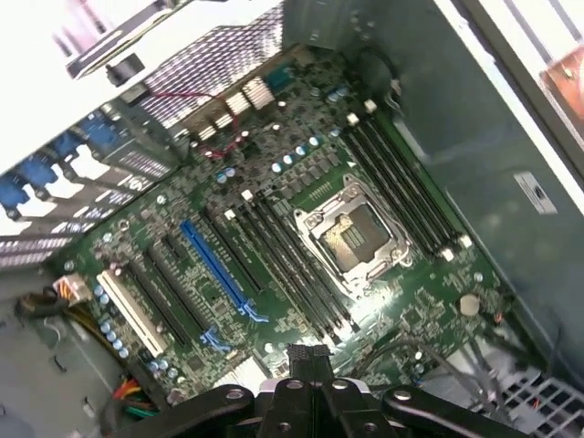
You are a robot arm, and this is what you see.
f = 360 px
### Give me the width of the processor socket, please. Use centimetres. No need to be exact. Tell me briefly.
Close to 8 cm.

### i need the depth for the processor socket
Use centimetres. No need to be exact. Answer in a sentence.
That's 33 cm.

